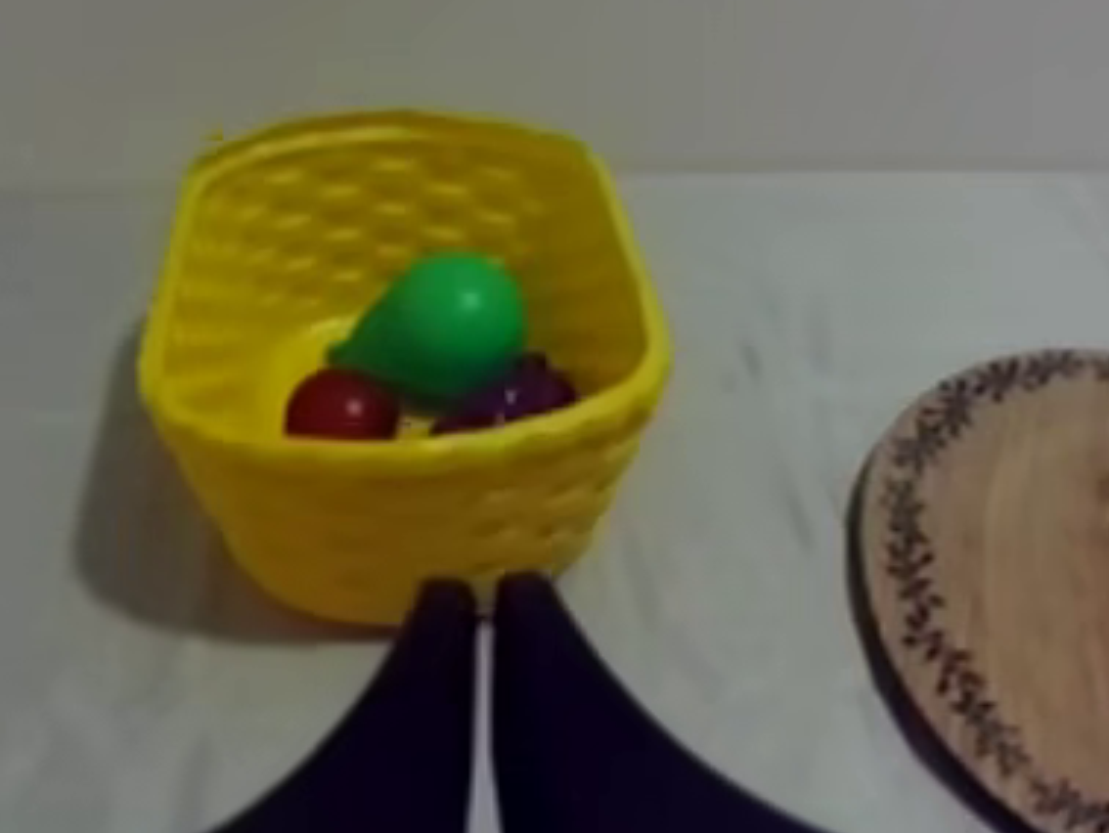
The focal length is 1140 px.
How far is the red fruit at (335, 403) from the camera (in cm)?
48.1
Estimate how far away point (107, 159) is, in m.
0.68
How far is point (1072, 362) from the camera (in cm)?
52.0
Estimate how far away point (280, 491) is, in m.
0.35
